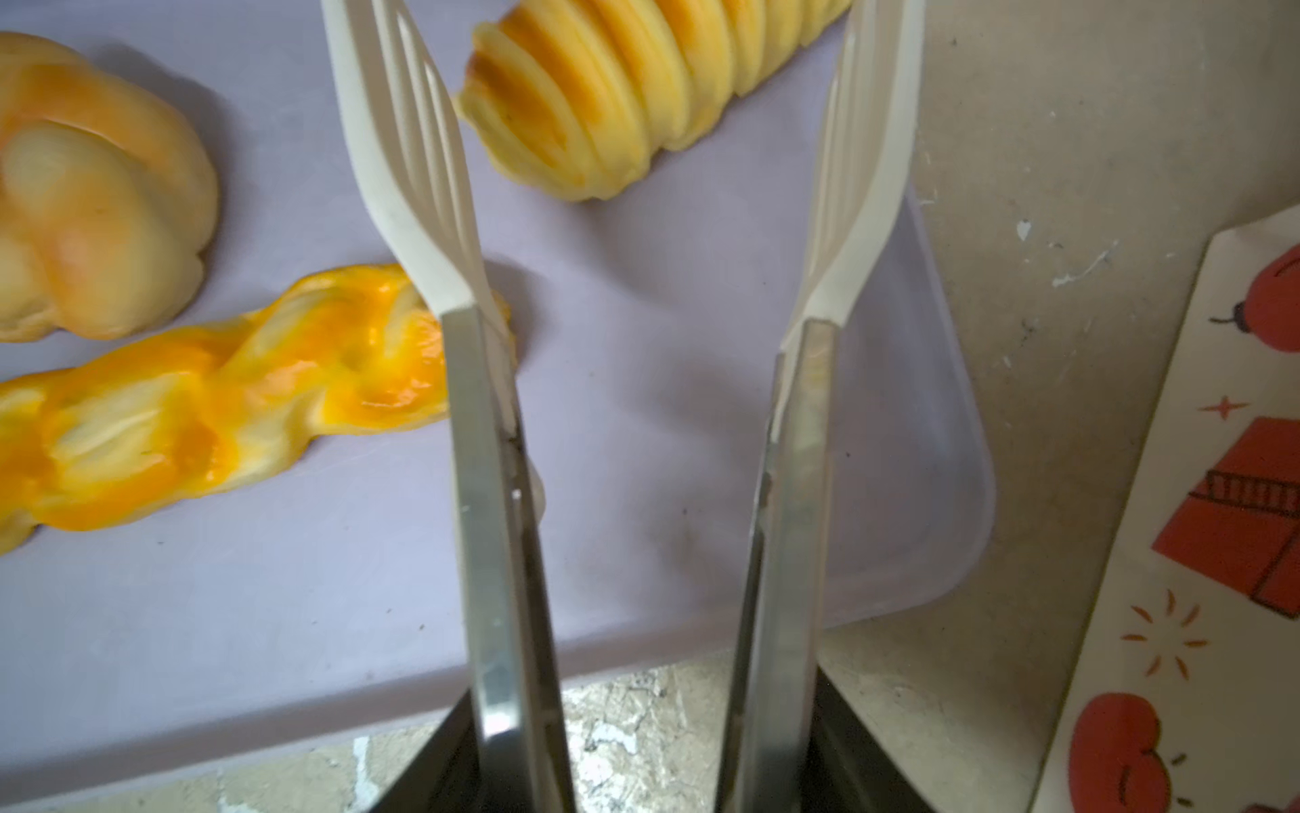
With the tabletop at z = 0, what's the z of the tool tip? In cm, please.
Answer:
~5.8 centimeters
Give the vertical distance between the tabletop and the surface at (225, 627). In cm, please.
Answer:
~0.0 centimeters
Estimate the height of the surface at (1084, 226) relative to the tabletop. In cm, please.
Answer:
~0.0 centimeters
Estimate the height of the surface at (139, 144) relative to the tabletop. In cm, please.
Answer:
~2.9 centimeters
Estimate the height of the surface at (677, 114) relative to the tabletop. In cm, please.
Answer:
~2.8 centimeters
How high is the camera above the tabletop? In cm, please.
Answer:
~15.9 centimeters
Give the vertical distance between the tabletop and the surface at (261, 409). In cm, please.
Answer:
~2.7 centimeters
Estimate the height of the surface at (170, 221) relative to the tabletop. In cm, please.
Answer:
~2.4 centimeters
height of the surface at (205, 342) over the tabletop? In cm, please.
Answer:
~3.1 centimeters
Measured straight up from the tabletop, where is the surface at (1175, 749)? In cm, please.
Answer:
~2.7 centimeters
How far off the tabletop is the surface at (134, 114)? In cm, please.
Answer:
~2.9 centimeters
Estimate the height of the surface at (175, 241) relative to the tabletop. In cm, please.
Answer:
~2.2 centimeters
